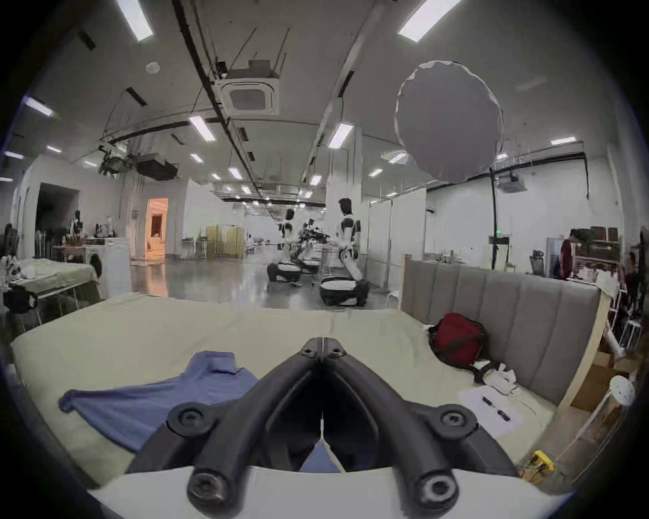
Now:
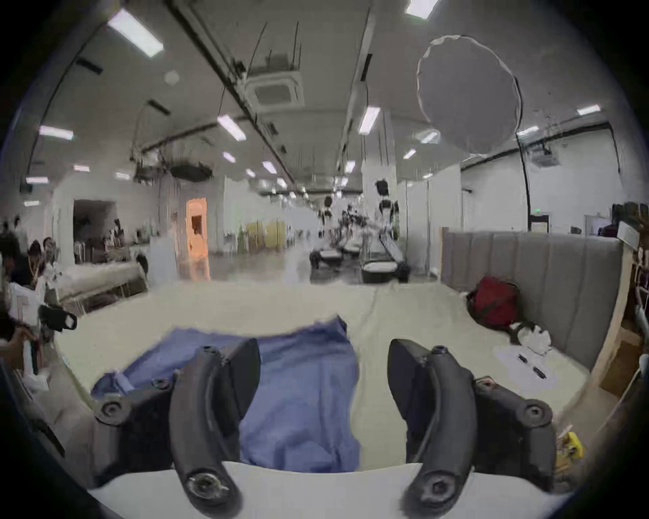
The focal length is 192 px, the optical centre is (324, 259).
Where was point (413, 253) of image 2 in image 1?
[372, 270]
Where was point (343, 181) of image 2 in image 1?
[308, 193]
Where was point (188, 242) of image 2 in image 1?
[146, 242]
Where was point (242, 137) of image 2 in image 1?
[212, 139]
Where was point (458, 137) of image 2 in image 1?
[432, 165]
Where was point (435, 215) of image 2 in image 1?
[396, 235]
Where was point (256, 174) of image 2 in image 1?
[221, 178]
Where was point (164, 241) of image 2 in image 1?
[121, 241]
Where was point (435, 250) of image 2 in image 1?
[396, 271]
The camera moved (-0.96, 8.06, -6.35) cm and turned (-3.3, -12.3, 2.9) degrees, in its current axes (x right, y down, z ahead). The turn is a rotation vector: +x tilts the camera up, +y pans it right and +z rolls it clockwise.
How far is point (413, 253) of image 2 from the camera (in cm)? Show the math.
Same point in image 1: (372, 270)
Lens distortion: small
With the camera's turn undone = (372, 270) rotated by (3.3, 12.3, -2.9) degrees = (419, 256)
Parallax in x = 419 - 413 = 6 px, too small to triangulate
Estimated depth: about 384.0 cm
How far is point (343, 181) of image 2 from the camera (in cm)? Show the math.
Same point in image 1: (308, 193)
Lens distortion: small
With the camera's turn undone = (308, 193) rotated by (3.3, 12.3, -2.9) degrees = (346, 180)
Parallax in x = 346 - 343 = 3 px, too small to triangulate
Estimated depth: about 796.1 cm
